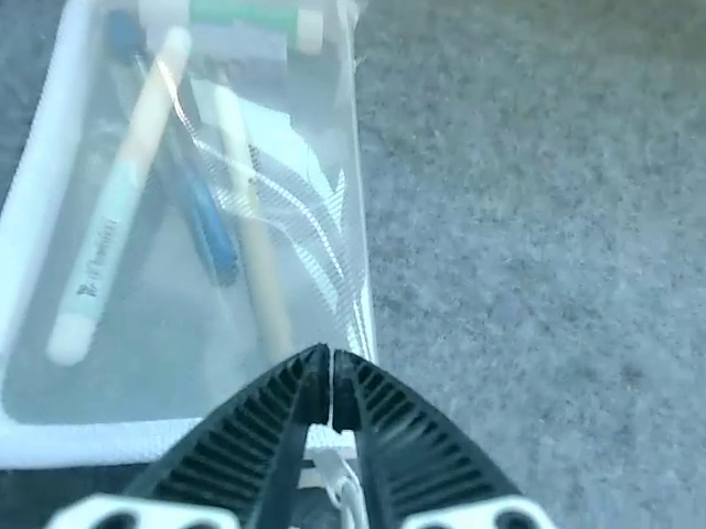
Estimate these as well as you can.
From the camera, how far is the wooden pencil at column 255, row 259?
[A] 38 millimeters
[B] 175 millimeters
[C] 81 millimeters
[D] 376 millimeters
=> [B]
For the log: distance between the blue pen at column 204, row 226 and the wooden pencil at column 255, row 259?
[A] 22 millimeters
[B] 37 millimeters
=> [A]
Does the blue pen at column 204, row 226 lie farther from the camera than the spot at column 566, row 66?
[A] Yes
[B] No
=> [B]
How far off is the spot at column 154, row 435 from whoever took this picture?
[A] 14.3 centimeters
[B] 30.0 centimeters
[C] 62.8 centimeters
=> [A]
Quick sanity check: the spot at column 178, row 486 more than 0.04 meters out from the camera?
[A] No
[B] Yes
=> [B]
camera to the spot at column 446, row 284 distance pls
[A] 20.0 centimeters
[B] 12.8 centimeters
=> [A]
